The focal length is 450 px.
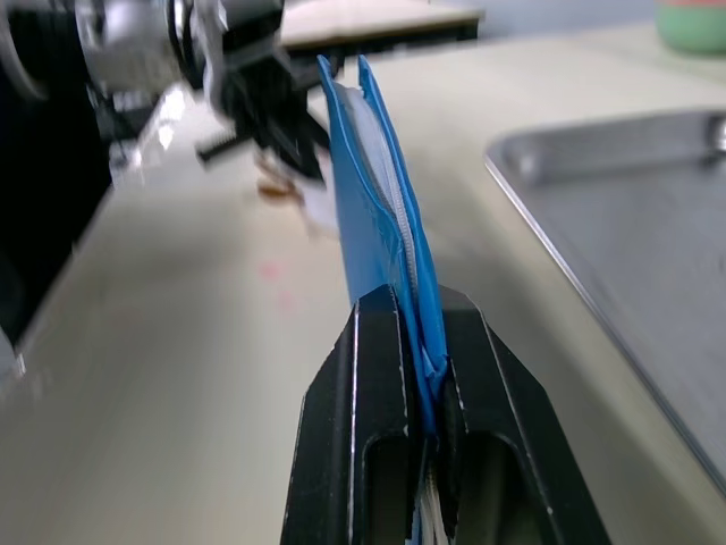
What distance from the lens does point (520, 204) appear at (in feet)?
0.86

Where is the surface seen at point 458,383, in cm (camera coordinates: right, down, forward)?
(1.3, 1.6, 6.2)

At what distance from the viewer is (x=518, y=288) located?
0.715ft

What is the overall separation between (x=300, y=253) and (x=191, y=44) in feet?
0.53

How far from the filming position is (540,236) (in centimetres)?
24.7

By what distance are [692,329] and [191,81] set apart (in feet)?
1.08

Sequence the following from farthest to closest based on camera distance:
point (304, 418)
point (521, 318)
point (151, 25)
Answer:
point (151, 25) → point (521, 318) → point (304, 418)

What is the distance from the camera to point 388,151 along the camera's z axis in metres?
0.10

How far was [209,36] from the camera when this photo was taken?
0.862 feet

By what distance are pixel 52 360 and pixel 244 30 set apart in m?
0.20

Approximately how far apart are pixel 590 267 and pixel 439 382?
191mm

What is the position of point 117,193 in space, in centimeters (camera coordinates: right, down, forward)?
(-20.1, -6.1, 36.4)

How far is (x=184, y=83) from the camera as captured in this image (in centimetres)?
32.3

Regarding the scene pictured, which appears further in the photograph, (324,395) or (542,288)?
(542,288)

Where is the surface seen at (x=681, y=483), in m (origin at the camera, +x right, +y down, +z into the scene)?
(0.099, 0.067, 0.137)

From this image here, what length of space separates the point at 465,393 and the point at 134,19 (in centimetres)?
34.0

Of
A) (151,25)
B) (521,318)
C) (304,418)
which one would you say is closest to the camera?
(304,418)

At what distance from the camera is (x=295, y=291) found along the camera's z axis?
0.24 metres

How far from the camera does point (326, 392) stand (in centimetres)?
6.3

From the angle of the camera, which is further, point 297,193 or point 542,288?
point 297,193

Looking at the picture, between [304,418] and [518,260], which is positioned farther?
[518,260]

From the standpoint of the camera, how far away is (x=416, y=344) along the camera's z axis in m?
0.07

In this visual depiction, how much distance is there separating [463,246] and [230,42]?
180 mm
